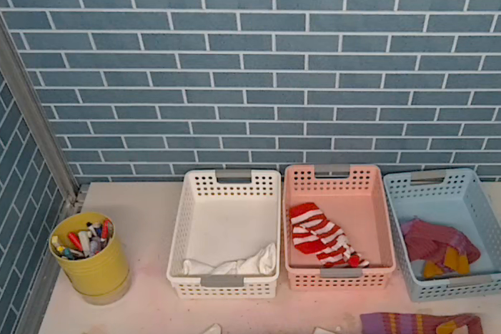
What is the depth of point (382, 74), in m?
1.035
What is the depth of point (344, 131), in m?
1.150
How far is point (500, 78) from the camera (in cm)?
104.2
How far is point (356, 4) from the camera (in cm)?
93.2
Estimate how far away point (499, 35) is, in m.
0.977
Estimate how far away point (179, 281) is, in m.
0.998
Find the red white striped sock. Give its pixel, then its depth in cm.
(321, 236), 107.2 cm
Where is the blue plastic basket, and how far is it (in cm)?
(452, 244), 103.7 cm
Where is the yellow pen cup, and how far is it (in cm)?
(84, 244), 96.5 cm
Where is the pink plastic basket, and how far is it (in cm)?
(337, 237), 107.4 cm
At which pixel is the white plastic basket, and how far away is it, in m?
(223, 241), 1.139 m
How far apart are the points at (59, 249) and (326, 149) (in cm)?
58.8
